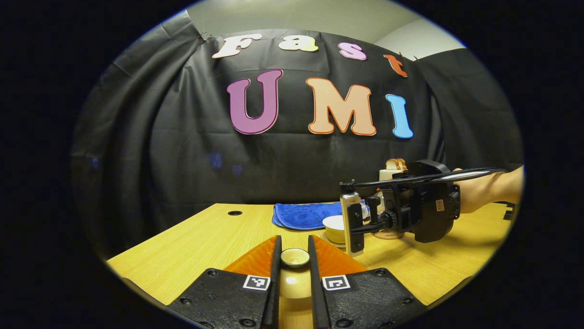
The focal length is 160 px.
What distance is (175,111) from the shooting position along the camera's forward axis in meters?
0.551

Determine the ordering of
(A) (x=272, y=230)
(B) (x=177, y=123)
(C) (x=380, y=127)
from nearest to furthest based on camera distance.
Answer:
(A) (x=272, y=230), (B) (x=177, y=123), (C) (x=380, y=127)

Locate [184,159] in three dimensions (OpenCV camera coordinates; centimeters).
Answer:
(-49.0, -2.9, 57.7)

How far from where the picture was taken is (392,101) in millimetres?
668

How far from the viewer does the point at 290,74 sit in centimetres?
63.4

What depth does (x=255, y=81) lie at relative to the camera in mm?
623

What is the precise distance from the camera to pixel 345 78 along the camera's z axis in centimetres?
65.4

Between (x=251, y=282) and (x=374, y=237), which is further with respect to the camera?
(x=374, y=237)

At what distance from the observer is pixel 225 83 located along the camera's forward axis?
615 mm

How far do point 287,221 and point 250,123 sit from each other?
0.470 meters

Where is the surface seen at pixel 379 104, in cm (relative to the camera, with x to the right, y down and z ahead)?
(46.1, -36.5, 66.1)

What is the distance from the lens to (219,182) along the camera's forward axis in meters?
0.617

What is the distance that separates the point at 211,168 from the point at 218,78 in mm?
525

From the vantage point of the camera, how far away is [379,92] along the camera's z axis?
665 mm

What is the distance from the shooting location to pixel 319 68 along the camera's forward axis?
646 mm

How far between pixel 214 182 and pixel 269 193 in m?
0.255

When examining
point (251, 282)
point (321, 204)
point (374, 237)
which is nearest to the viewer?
point (251, 282)

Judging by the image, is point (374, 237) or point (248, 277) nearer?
point (248, 277)

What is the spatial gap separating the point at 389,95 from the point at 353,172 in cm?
57.2

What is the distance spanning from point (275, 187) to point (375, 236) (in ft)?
1.486

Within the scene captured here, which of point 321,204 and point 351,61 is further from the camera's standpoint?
point 351,61

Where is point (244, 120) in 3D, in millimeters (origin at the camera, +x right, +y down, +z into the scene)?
(-205, -216, 616)

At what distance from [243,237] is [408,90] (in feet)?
4.058
